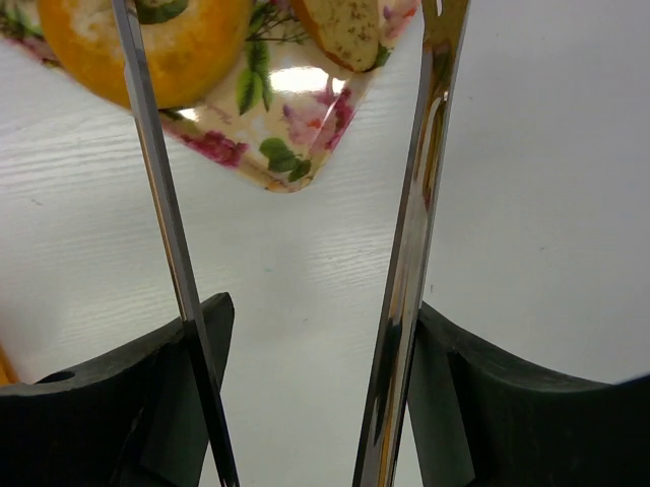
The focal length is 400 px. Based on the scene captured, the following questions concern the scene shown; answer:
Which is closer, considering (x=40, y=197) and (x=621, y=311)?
(x=40, y=197)

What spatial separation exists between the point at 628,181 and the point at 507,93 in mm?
115

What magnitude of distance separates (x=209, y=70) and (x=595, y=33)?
0.775 feet

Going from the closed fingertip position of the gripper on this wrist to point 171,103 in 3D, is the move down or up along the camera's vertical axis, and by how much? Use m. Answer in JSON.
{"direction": "up", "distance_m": 0.090}

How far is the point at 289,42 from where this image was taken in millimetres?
222

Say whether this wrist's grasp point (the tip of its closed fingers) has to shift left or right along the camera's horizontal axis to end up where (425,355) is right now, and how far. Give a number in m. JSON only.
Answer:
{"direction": "right", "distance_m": 0.030}

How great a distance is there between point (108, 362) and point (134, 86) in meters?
0.15

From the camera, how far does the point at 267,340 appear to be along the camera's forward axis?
0.28m

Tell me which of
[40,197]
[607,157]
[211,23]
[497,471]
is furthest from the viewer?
[607,157]

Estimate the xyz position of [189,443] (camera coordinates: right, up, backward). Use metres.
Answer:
(-0.035, -0.050, -0.102)

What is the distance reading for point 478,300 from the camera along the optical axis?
292 mm

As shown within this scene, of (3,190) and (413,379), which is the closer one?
(413,379)

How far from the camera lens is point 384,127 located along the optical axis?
0.25 meters

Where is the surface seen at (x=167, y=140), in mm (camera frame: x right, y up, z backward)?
(-92, 61, -231)

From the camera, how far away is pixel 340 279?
0.27 metres

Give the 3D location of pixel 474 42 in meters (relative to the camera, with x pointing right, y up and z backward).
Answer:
(0.089, 0.123, -0.239)

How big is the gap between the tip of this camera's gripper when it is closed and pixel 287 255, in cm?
11.5

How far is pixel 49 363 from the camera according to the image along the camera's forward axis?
25.9 centimetres

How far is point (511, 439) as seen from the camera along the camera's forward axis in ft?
0.18

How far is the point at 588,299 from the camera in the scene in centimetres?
30.6

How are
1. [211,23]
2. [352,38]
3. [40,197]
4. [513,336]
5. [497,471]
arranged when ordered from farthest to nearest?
[513,336] → [40,197] → [352,38] → [211,23] → [497,471]

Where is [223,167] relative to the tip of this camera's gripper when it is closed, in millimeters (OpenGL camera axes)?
(-56, 66, -91)

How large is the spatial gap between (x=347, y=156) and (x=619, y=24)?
189mm

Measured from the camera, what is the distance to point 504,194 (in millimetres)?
270

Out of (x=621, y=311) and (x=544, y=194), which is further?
(x=621, y=311)

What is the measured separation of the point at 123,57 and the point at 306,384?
0.755 ft

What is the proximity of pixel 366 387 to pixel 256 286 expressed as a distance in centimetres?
11.5
